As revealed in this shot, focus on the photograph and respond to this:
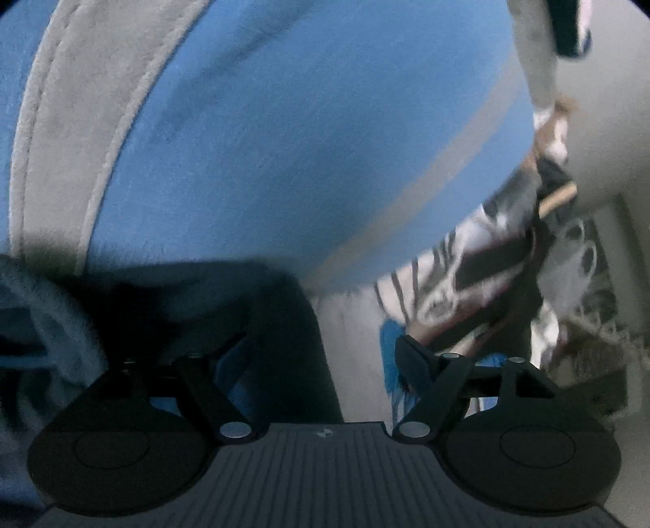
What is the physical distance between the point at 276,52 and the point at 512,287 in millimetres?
480

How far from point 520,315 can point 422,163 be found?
386 millimetres

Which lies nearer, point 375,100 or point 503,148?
point 375,100

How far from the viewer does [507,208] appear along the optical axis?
367 millimetres

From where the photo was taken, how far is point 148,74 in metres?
0.063

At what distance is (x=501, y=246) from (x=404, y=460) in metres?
0.409

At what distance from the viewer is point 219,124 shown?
0.096m

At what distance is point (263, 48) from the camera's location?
0.254 ft

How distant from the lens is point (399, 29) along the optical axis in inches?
3.56

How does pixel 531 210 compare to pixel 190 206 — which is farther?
pixel 531 210

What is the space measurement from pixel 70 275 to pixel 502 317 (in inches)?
20.45

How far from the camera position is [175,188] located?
0.108m

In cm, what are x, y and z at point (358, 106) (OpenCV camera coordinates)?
(1.6, -7.7, 12.0)

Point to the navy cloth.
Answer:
(252,309)

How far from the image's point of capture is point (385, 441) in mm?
56

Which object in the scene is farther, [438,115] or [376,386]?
[376,386]

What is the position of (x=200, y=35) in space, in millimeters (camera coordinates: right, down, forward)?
(-36, -71, 62)

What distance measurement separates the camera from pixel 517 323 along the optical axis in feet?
1.405
